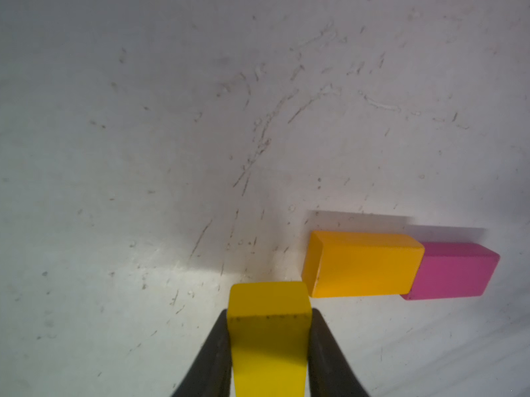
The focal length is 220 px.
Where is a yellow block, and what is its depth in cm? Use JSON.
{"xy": [355, 263], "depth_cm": 11.0}
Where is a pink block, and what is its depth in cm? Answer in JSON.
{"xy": [456, 268], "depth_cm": 12.8}
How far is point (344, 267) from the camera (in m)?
0.11
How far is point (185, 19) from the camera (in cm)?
7.8
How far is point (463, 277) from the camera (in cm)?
13.2
